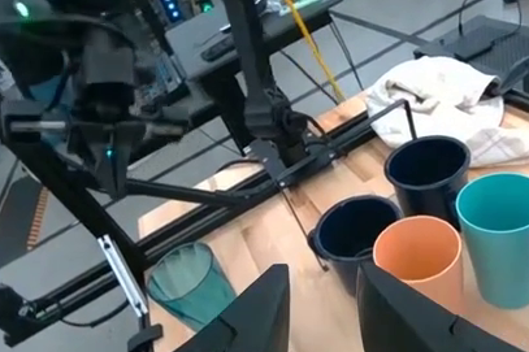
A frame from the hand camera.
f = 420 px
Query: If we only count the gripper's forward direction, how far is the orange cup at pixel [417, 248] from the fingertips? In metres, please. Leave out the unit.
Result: 0.282
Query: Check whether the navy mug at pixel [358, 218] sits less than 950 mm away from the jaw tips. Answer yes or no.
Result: Yes
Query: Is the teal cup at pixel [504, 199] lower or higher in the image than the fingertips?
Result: Higher
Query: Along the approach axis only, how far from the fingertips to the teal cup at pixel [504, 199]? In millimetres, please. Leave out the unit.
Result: 293
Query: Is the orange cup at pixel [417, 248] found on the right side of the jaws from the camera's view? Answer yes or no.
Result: Yes
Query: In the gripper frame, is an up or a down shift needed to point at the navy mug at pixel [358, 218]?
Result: down
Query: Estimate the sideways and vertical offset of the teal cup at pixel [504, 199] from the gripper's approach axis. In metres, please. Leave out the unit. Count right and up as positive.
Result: [0.200, -0.081]
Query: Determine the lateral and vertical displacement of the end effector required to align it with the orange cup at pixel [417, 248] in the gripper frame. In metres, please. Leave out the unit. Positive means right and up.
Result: [0.116, -0.129]
